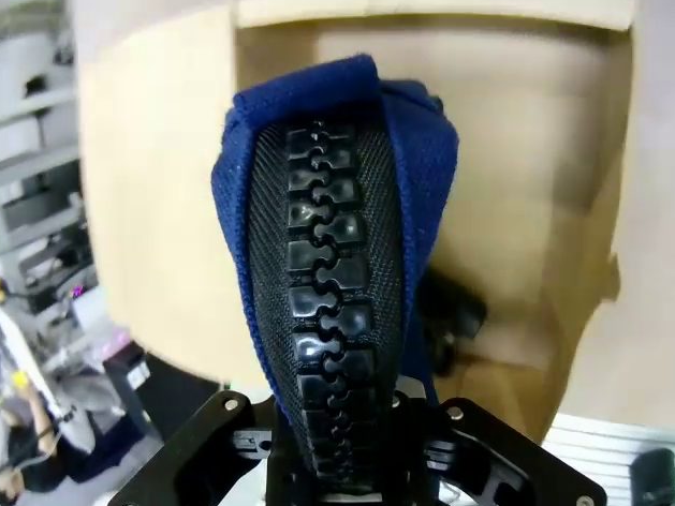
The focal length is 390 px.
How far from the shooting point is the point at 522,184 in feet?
0.72

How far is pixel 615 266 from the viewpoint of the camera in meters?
0.14

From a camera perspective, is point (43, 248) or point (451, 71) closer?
point (451, 71)

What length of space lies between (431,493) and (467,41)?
0.22m

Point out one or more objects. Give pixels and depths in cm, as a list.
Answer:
- pouch [411,154]: 6.9 cm
- toothed zip [321,306]: 6.4 cm
- box [530,154]: 21.0 cm

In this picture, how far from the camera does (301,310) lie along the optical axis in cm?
6.4

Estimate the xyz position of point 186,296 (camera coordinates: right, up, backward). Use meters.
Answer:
(-0.107, -0.030, -0.261)

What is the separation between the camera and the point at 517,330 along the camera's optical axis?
257 millimetres

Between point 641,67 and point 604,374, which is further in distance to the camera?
point 604,374

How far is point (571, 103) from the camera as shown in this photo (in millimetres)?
185

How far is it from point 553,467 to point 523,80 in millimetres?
201

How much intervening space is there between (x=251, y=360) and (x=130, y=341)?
6.440ft

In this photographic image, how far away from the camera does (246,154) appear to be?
69mm

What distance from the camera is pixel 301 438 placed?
72 mm

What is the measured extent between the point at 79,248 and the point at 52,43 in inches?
46.33

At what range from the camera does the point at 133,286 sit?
0.29 m

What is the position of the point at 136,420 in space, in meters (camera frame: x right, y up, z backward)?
(-1.076, -0.895, -1.770)

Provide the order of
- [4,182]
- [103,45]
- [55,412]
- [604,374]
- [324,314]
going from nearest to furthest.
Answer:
[324,314] < [604,374] < [103,45] < [4,182] < [55,412]
